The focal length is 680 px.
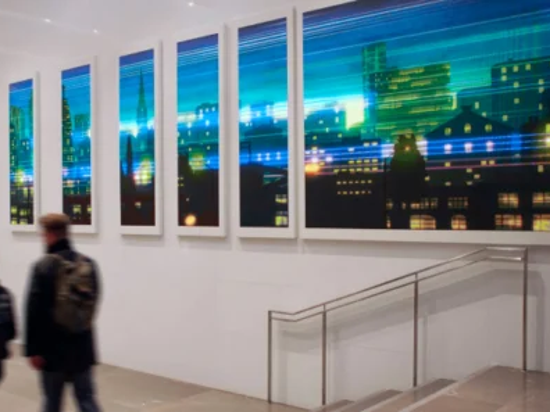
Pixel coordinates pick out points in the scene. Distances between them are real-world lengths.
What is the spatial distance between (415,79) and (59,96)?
4850 mm

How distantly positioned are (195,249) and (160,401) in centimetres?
161

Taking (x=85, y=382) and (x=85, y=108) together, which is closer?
(x=85, y=382)

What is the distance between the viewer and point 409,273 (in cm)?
548

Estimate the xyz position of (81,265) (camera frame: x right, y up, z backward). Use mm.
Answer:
(-1176, -363, -4058)

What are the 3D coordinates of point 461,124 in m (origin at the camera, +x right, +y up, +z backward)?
(1.44, 0.64, -5.45)

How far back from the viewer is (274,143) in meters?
6.52

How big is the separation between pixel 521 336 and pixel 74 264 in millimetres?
3301

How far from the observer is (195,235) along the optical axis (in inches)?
280

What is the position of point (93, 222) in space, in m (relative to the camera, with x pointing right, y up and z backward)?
(-2.19, -0.20, -8.08)

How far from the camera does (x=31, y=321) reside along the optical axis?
13.0 ft

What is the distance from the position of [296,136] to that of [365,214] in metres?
1.02

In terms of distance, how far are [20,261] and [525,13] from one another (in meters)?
6.99

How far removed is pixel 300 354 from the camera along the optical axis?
643cm

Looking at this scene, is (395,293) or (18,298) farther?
(18,298)

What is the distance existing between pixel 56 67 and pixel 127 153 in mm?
1827

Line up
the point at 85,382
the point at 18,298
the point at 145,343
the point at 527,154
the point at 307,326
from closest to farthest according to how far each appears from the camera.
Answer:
1. the point at 85,382
2. the point at 527,154
3. the point at 307,326
4. the point at 145,343
5. the point at 18,298

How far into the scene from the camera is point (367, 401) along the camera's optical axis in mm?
5516

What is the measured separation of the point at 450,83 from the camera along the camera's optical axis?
5.53 metres

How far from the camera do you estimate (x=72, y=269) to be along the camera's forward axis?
4.01 m

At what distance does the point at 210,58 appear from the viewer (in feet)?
22.8

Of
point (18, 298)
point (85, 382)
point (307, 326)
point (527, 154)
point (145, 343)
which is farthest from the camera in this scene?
point (18, 298)
